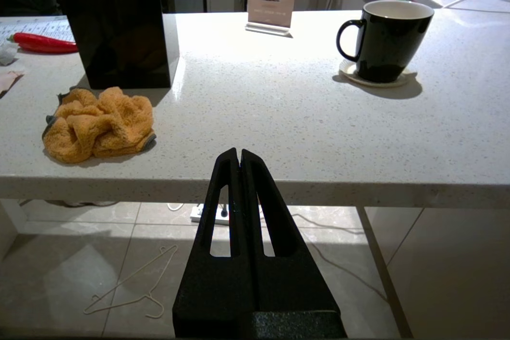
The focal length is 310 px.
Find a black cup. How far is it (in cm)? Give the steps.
Pixel: (394, 22)
Edges: (350, 20), (415, 52)
Apparent span = √((415 − 350)² + (52 − 20)²) = 72 px
Actual span ≈ 10.5 cm
Distance = focal length × actual span / apparent span = 310 × 10.5 / 72 = 45.2 cm
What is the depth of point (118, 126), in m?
0.353
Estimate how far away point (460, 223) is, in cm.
85.2
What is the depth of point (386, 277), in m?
1.236
